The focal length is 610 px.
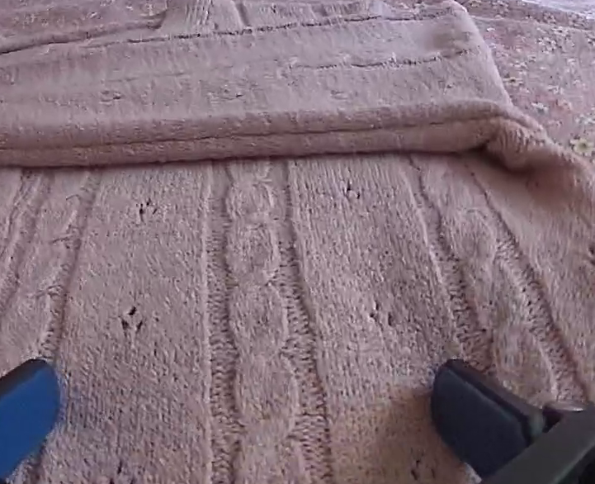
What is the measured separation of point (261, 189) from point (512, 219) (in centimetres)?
8.5

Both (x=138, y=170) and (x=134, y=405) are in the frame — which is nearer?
(x=134, y=405)

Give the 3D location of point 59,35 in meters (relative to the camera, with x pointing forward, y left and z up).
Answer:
(0.372, 0.156, 0.137)

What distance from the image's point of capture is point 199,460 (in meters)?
0.127

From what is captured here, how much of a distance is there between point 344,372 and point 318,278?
34mm

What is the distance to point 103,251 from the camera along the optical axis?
186 millimetres

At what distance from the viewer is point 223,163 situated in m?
0.225

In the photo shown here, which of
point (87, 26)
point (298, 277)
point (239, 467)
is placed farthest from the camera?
point (87, 26)

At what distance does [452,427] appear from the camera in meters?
0.122

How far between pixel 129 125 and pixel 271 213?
71 millimetres

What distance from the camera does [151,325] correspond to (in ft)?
0.526

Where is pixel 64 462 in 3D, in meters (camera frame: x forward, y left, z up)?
(0.124, 0.051, -0.049)

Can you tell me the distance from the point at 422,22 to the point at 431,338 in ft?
0.755

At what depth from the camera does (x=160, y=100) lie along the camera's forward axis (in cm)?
24.3

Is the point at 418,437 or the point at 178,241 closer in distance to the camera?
the point at 418,437

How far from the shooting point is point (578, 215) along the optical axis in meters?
0.186

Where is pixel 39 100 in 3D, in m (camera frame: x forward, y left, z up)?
(0.249, 0.113, 0.062)

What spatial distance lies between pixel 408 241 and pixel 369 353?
0.152 feet

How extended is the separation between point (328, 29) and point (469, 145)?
13.4cm

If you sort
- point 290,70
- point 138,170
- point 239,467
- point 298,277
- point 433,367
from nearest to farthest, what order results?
point 239,467 < point 433,367 < point 298,277 < point 138,170 < point 290,70

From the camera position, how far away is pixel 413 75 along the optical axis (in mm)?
269

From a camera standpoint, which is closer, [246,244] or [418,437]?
[418,437]

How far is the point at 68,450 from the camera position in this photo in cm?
12.8
